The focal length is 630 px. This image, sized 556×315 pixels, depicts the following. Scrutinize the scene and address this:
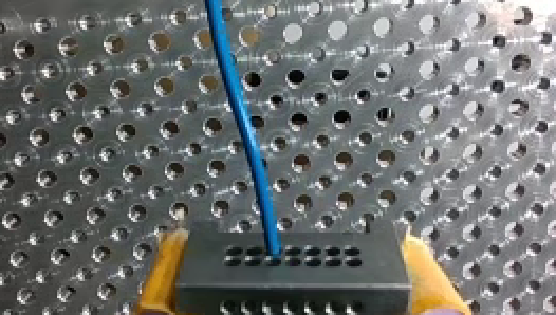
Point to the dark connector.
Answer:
[292, 261]

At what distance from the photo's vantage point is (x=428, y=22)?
28.4cm

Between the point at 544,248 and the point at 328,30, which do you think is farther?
the point at 544,248

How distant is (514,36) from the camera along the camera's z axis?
28.2 cm

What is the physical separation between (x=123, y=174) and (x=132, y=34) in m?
0.065

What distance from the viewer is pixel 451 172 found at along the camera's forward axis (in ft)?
0.992

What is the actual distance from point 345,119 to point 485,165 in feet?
0.226

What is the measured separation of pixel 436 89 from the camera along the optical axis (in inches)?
11.37

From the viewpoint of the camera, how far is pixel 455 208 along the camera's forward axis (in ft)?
0.998

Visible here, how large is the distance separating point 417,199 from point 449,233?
2.4cm

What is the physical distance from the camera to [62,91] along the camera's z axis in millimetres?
291

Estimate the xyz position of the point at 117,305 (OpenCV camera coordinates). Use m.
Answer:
(-0.080, 0.074, 0.319)

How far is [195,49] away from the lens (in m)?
0.285

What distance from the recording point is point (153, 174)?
30.1 centimetres

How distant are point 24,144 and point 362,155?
15.8cm

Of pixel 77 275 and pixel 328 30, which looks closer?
pixel 328 30

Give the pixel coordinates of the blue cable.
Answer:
[235, 85]

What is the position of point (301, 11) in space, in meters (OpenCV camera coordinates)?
(0.010, -0.064, 0.280)
